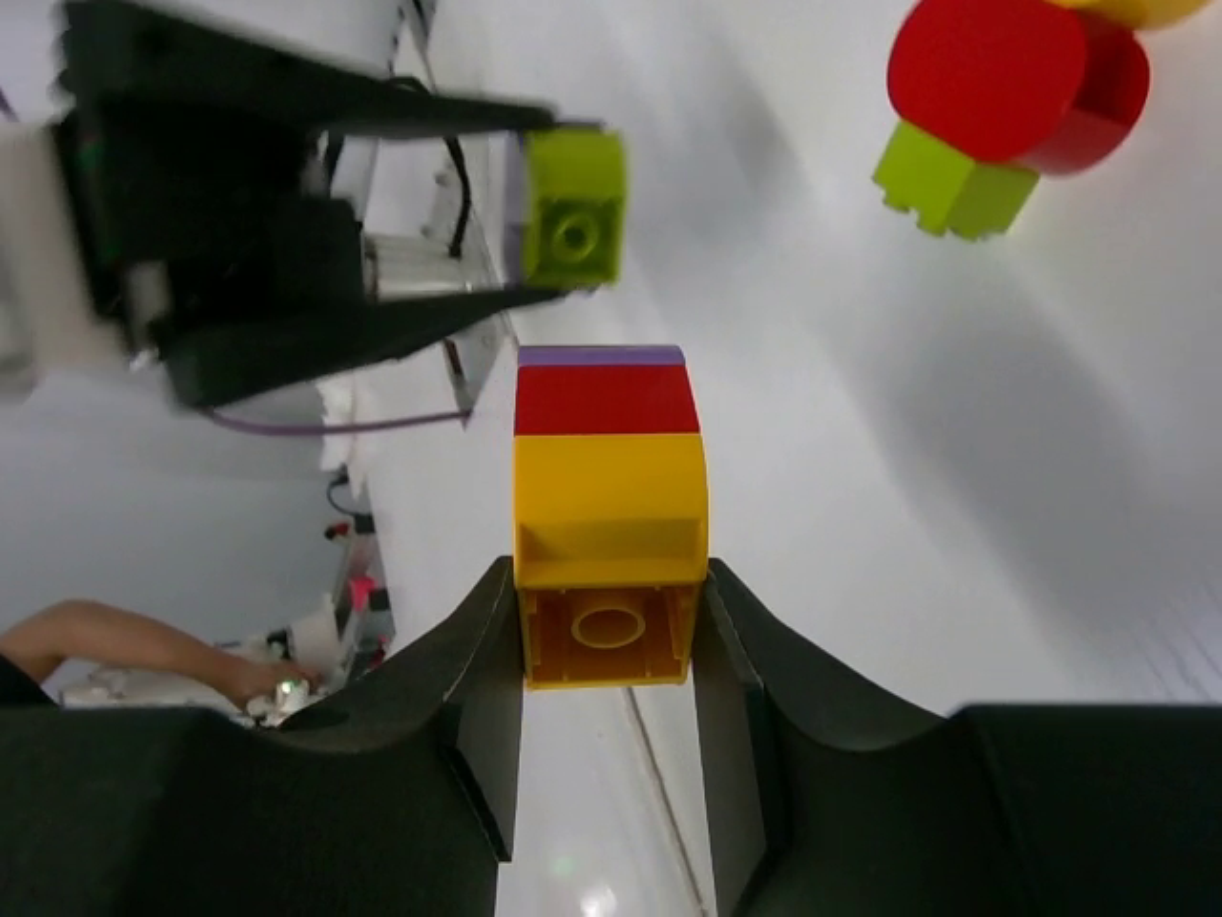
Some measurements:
If something were placed exactly halfway between the yellow block at x=608, y=507 and the lime green lego at x=961, y=195, would it appear to the left of the yellow block at x=608, y=507?
(A) no (B) yes

(A) no

If you swept your eyes up from the bottom edge of the picture, which of the yellow block at x=608, y=507 or the lime green lego at x=961, y=195 would you come to first?
(A) the lime green lego (B) the yellow block

(B) the yellow block

Suppose a lens blur is added that grows stronger with distance from the camera. Which of the lime green lego at x=961, y=195 or the yellow block at x=608, y=507 would be less blurred?
(A) the yellow block (B) the lime green lego

(A) the yellow block

From the camera's view, can you rule out the yellow block at x=608, y=507 being to the left of the lime green lego at x=961, y=195?
(A) no (B) yes

(A) no

If y counts upward from the bottom of the image, does min(y of the yellow block at x=608, y=507, y of the lime green lego at x=961, y=195) equal the y of the yellow block at x=608, y=507?
(A) no (B) yes

(B) yes

